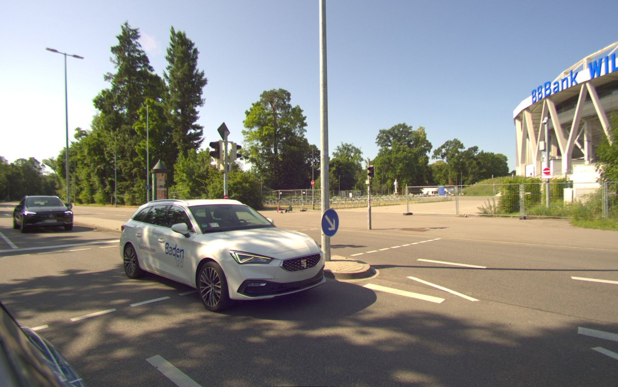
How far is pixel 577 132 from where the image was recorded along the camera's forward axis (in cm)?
6261

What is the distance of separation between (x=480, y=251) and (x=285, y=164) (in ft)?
174

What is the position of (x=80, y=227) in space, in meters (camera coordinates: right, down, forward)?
(-11.58, 1.78, 16.64)

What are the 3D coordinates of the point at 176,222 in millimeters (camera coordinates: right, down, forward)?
(-2019, 453, 5071)

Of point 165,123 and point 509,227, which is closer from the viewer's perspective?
point 509,227

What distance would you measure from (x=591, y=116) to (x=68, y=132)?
3591 inches

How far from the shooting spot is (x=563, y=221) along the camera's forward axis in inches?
652

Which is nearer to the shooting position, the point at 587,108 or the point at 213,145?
the point at 213,145

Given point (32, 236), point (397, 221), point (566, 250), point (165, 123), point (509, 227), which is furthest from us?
point (165, 123)

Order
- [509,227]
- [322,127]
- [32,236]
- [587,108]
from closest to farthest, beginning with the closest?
[322,127], [32,236], [509,227], [587,108]

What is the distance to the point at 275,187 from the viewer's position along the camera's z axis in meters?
60.4

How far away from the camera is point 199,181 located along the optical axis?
1396 inches

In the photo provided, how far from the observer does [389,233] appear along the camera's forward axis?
1449 cm

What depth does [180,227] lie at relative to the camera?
496cm

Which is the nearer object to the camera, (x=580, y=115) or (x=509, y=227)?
(x=509, y=227)

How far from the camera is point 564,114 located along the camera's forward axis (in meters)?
72.4

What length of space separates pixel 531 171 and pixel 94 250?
93.3 meters

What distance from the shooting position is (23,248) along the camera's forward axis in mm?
9391

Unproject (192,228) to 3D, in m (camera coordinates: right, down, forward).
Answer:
(-2.12, 0.67, 6.12)

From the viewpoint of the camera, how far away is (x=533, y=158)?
246 ft

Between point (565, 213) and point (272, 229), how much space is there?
64.1 feet

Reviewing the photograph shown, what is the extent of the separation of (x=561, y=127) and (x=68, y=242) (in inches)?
3854

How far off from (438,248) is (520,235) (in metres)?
5.46
